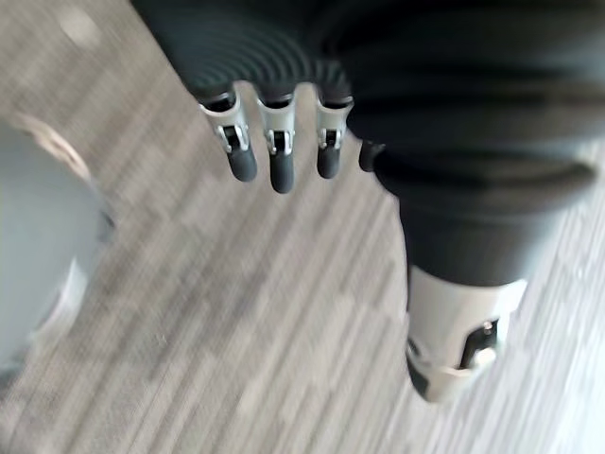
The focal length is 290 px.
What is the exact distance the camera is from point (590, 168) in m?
0.056

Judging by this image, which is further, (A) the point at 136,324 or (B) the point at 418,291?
(A) the point at 136,324

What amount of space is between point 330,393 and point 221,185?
0.579 m

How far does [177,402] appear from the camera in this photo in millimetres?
571

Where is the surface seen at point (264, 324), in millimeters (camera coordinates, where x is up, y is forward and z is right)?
(-206, 645, -105)

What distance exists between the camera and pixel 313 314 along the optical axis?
2.294ft

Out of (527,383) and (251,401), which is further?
(527,383)

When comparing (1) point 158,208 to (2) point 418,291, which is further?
(1) point 158,208

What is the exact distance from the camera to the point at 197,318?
577 millimetres

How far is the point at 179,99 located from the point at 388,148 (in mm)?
584

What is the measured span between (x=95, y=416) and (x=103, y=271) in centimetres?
25.9

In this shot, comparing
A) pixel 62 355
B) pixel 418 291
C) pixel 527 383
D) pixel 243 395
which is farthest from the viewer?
pixel 527 383

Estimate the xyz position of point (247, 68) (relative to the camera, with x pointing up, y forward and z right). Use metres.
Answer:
(0.055, 0.098, -0.022)

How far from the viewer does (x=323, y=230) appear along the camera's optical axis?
0.696 m

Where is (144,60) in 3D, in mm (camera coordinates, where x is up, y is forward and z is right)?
(300, 508, -291)

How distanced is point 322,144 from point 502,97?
127mm

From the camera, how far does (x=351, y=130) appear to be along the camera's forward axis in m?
0.067

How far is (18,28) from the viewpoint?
0.430 meters

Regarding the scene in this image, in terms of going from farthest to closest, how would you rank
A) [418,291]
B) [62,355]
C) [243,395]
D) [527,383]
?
[527,383]
[243,395]
[62,355]
[418,291]

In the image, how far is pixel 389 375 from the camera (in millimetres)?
821

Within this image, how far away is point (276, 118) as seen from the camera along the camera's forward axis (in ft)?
0.533

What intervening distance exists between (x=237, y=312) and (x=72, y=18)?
1.901 ft

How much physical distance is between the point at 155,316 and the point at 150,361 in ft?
0.284
